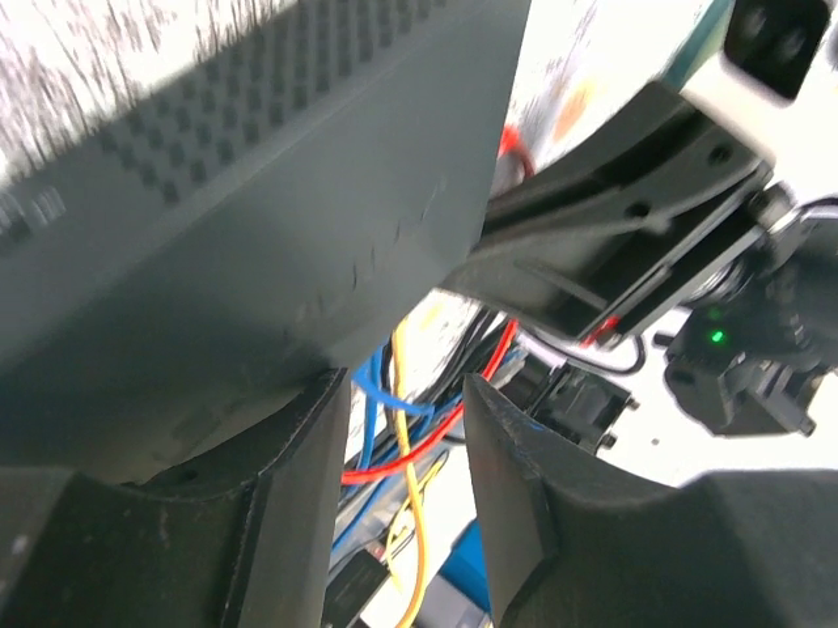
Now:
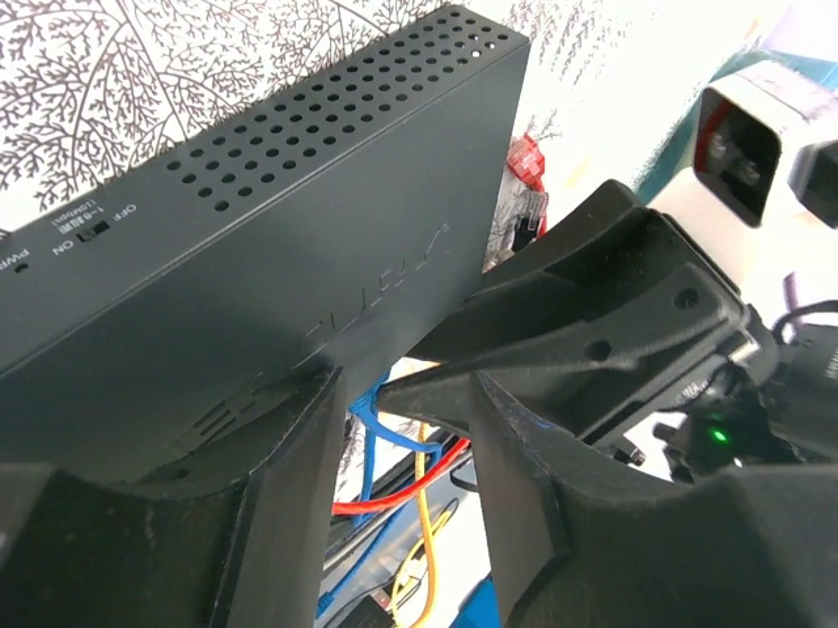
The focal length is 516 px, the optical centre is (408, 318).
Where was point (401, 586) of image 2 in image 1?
[395, 536]
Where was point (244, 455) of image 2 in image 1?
on the gripper
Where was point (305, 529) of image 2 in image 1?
on the gripper
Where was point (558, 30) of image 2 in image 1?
out of view
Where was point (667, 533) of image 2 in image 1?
on the gripper
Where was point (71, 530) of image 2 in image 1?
on the gripper
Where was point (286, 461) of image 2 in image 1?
on the gripper
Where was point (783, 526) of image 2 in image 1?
on the gripper
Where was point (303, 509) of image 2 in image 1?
on the gripper
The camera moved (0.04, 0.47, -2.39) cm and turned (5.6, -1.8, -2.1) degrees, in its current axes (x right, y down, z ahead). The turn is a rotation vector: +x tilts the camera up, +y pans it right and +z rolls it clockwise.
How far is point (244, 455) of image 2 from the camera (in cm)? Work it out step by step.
In image 1: it moves with the camera, so can't triangulate
Estimated depth ≈ 8.3 cm
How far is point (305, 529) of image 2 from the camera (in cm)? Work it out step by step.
In image 1: it moves with the camera, so can't triangulate
Estimated depth ≈ 9.7 cm
